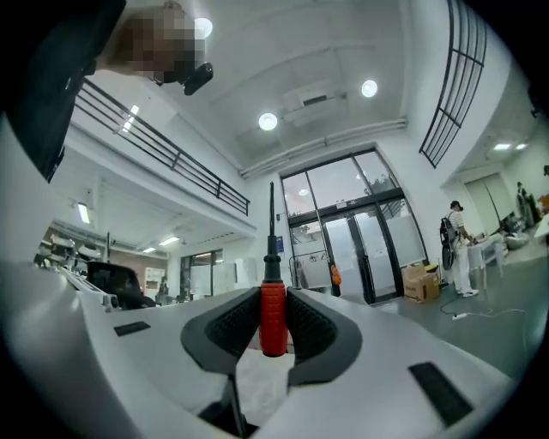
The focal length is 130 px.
What is the depth value of point (x=170, y=162)? No need to be exact.
About 2.0 m.

For this image, is the camera closer to point (x=165, y=262) or not, when compared with point (x=263, y=203)?
No.

Point (x=248, y=171) and point (x=330, y=183): distance? No need to be exact.
About 2.9 m.

Could you estimate how far point (x=248, y=171) is from the camera? No need to be exact.
About 4.5 m.

What is the distance between the camera and point (x=361, y=155)? No need to be exact.
About 3.6 m.

If I'm looking through this camera, how far away is point (x=171, y=224)? No need to be exact.
About 2.8 m.

What's the depth of point (x=330, y=183) in this frame? No need to be exact.
About 3.8 m.

Let me check the distance from point (x=170, y=162) to point (x=263, y=203). No need to be exact.
About 2.8 m.

